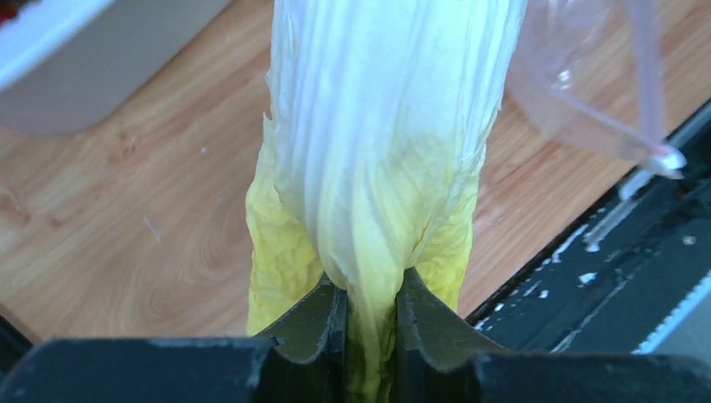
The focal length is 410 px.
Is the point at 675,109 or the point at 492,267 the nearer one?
the point at 492,267

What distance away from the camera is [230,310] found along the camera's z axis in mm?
318

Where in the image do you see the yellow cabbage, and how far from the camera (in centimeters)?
(385,142), 10.0 centimeters

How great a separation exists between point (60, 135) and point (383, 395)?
1.055 ft

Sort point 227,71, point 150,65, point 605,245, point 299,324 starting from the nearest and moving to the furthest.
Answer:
point 299,324 < point 150,65 < point 227,71 < point 605,245

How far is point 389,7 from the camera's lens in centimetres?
9.6

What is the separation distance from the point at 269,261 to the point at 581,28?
372 mm

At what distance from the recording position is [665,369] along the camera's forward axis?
3.2 cm

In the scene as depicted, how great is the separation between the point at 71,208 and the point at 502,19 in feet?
1.064

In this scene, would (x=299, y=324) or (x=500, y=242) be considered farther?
(x=500, y=242)

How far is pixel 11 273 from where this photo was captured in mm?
304

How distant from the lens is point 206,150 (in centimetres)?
32.3

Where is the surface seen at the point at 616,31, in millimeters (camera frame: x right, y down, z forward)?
(241, -157, 369)

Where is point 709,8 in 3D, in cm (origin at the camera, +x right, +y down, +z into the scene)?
(34.3, -18.7, 38.1)

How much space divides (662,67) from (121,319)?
514 millimetres

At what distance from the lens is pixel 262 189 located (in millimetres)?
131

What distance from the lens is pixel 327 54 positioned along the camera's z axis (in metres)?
0.099

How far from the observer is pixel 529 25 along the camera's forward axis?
36.0cm
